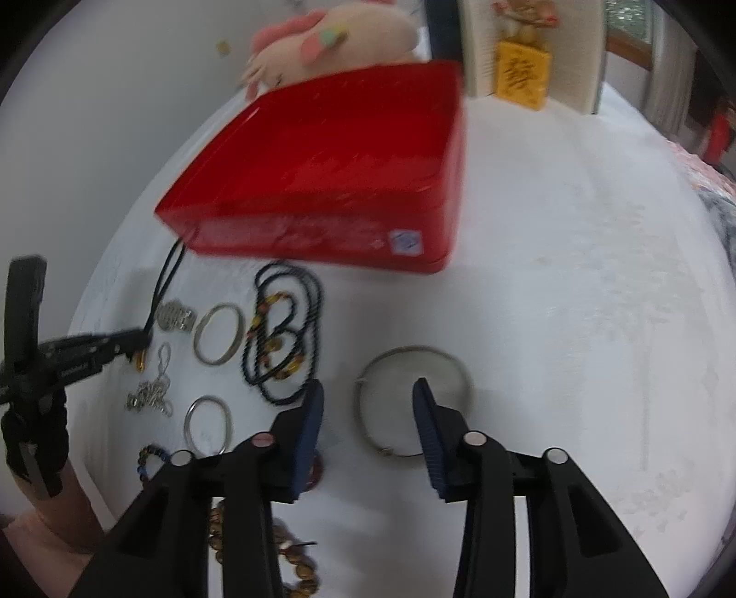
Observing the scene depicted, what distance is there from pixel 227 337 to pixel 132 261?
274 mm

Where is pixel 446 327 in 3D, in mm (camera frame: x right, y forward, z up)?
(44, 154, -8)

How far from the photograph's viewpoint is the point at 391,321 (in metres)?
0.164

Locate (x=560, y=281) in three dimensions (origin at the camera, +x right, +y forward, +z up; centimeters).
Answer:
(12.1, 14.6, 2.0)

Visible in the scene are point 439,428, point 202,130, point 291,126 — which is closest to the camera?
point 439,428

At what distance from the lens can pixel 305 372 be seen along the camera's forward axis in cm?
16.2

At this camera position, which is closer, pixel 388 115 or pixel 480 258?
pixel 480 258

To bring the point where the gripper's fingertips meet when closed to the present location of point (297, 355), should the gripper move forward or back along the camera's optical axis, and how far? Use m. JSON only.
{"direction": "forward", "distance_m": 0.036}

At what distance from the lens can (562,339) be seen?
13.2 centimetres

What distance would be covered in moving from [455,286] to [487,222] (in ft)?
0.193

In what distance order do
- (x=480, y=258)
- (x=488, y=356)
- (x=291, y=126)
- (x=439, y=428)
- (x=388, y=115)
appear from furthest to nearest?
(x=291, y=126), (x=388, y=115), (x=480, y=258), (x=488, y=356), (x=439, y=428)

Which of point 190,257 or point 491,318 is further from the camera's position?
point 190,257

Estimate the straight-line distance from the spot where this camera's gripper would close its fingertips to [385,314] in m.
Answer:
0.053

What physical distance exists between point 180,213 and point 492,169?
0.257m

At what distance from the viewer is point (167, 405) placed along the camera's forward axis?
0.582ft

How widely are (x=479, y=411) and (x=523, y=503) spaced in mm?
57

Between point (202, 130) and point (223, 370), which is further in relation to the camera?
point (202, 130)

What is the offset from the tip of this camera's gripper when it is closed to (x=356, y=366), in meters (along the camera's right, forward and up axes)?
(-0.007, 0.028, 0.007)

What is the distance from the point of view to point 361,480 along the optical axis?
0.128 m

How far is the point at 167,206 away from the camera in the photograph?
0.201 metres

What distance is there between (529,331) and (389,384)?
0.276ft

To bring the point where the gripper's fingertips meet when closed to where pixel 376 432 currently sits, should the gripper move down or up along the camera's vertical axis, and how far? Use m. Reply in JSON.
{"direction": "down", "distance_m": 0.025}

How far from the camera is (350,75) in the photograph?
0.766 ft

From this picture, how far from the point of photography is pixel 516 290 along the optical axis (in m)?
0.152

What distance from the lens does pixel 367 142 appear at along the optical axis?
10.03 inches

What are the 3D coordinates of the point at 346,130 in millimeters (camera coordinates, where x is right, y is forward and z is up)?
(-25, 278, 213)

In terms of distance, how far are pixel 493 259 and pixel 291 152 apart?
0.843 feet
